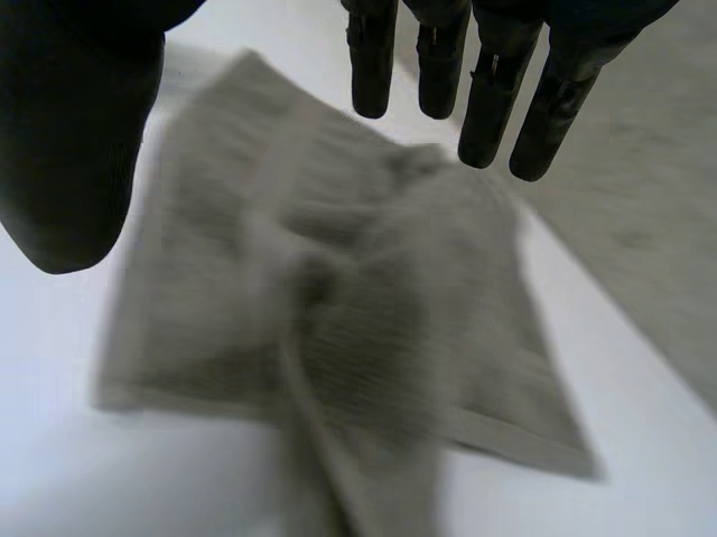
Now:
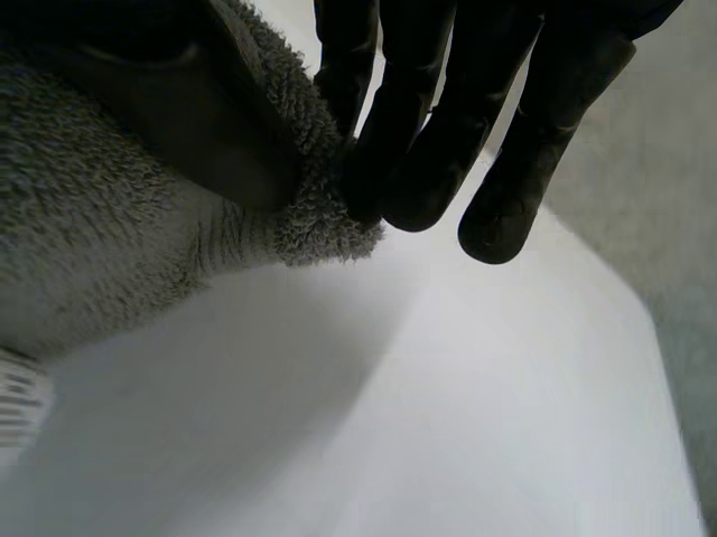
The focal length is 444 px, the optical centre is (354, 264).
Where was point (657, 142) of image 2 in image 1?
out of view
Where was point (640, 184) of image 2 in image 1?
out of view
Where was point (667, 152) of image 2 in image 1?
out of view
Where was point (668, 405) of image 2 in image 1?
out of view
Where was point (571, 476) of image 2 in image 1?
out of view
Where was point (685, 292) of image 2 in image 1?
out of view
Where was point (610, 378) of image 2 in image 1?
out of view
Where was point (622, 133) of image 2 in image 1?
out of view
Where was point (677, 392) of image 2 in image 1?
out of view
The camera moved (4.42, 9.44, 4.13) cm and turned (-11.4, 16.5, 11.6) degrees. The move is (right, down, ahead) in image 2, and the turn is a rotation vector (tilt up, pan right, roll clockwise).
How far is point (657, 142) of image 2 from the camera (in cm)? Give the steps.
In image 1: out of view, so can't triangulate
Depth by eye: about 51.8 cm
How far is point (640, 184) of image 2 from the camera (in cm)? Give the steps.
In image 1: out of view, so can't triangulate
Depth by eye: about 54.3 cm
